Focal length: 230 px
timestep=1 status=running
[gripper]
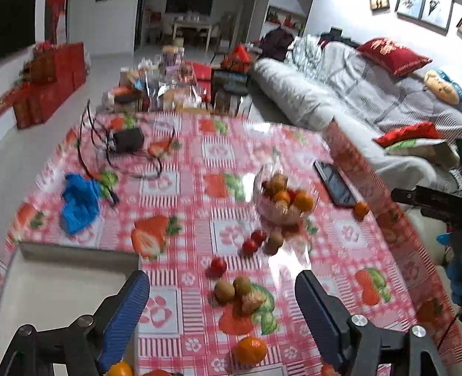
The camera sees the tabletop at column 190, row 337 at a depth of 23.6 centimetres.
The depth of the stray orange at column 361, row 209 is 46.2 centimetres.
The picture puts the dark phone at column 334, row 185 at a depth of 52.6 centimetres.
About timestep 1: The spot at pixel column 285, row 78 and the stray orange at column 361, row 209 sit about 176.5 centimetres from each other.
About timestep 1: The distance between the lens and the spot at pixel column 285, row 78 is 188.1 centimetres.
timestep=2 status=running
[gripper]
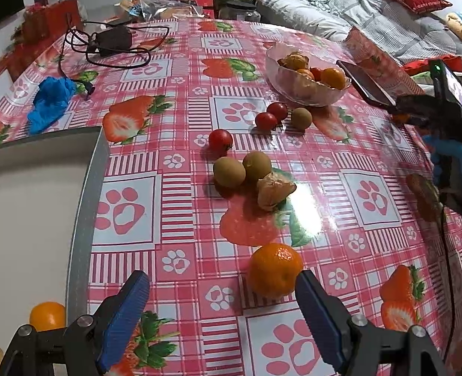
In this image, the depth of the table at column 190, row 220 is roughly 17.6 centimetres.
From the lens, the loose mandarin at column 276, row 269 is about 13.3 centimetres away.
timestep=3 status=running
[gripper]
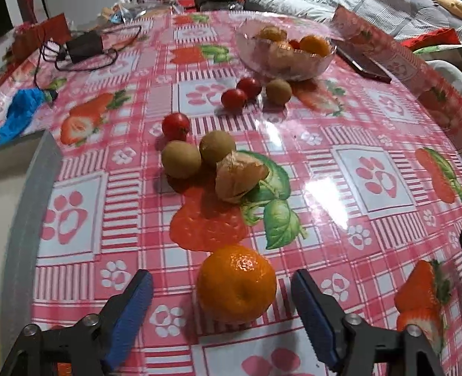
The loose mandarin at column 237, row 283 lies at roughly 8.9 centimetres from the camera.
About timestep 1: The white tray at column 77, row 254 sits 25.9 centimetres from the camera.
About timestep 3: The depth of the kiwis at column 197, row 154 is 14.5 centimetres.
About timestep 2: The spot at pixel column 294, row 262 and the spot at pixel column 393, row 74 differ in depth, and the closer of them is the spot at pixel column 294, row 262.
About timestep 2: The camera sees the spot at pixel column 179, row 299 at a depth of 14.1 centimetres.
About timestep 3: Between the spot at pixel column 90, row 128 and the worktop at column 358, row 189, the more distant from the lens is the spot at pixel column 90, row 128.
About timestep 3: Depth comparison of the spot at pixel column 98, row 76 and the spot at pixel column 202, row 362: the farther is the spot at pixel column 98, row 76.
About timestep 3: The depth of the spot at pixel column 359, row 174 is 16.9 centimetres.
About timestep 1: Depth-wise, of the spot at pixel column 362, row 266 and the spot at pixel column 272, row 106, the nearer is the spot at pixel column 362, row 266.
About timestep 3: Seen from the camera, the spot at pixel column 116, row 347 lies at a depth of 6.0 centimetres.
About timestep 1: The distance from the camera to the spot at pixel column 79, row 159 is 43.3 centimetres.
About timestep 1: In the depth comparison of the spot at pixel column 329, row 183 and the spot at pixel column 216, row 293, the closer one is the spot at pixel column 216, row 293.
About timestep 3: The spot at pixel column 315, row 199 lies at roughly 15.2 centimetres from the camera.
